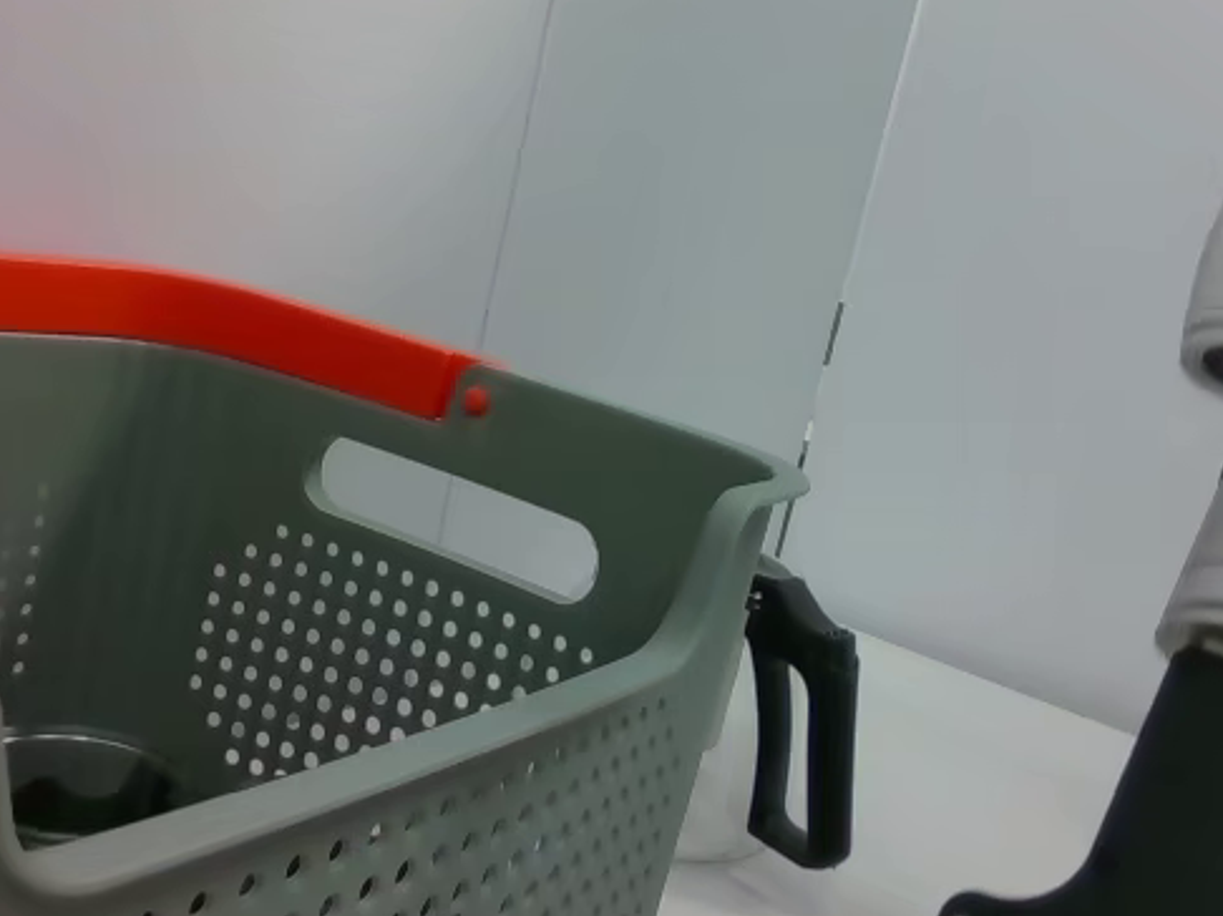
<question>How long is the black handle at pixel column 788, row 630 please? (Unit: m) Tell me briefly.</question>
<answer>Around 0.109 m, longest side.</answer>
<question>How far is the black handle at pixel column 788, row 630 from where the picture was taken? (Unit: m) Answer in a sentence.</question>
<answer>That's 0.584 m.</answer>
